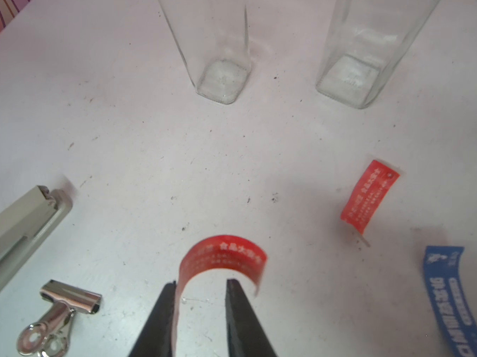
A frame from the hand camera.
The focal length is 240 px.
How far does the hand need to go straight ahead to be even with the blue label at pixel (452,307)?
~1.6 inches.

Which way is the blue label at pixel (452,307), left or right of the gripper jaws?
Right.

